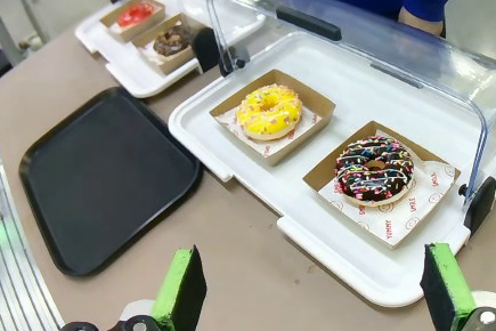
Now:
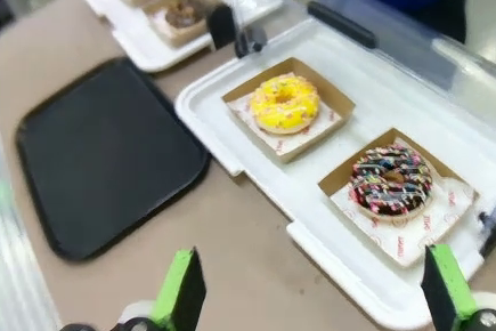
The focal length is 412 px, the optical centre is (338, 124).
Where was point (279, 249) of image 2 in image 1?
[273, 245]
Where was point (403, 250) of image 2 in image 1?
[391, 232]
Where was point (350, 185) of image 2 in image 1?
[335, 178]
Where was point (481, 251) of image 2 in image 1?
[466, 224]
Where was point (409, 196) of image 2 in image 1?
[391, 179]
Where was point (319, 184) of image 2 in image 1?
[305, 179]
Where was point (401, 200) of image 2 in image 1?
[383, 184]
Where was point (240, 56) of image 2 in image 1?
[225, 74]
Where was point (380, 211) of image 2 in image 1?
[364, 197]
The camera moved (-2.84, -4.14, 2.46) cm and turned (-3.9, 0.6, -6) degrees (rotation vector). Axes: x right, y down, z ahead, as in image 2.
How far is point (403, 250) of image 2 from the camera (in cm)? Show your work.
Same point in image 1: (391, 232)
Lens distortion: small
Without the rotation = (391, 232) rotated by (3.9, -0.6, 6) degrees = (376, 207)
Shift in y = 207 − 250 = -43 px
Pixels from centre = 207 − 124 = 83 px
Depth = (focal length × move down − pixels from centre × move ahead) ÷ shift = (412 × (-4.14) − 83 × 2.46) ÷ (-43) = (-1705.68 − 204.18) ÷ (-43) = -1909.86 ÷ (-43) = 44.4 cm
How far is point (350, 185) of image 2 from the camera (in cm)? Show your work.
Same point in image 1: (335, 178)
Lens distortion: small
Without the rotation = (335, 178) rotated by (3.9, -0.6, 6) degrees = (327, 149)
Shift in y = 149 − 185 = -36 px
Pixels from centre = 149 − 124 = 25 px
Depth = (focal length × move down − pixels from centre × move ahead) ÷ shift = (412 × (-4.14) − 25 × 2.46) ÷ (-36) = (-1705.68 − 61.5) ÷ (-36) = -1767.18 ÷ (-36) = 49.1 cm
